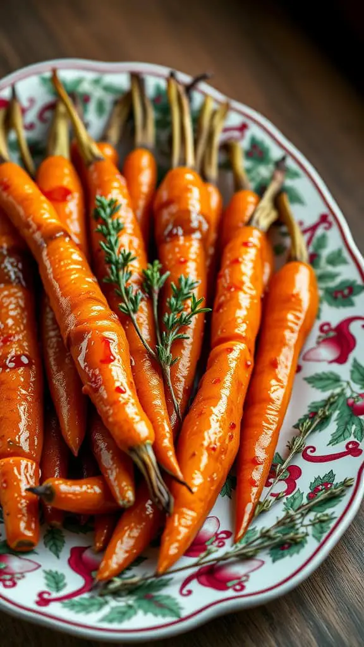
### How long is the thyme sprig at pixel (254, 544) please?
0.092m

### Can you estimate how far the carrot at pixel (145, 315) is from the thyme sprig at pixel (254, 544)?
0.092m

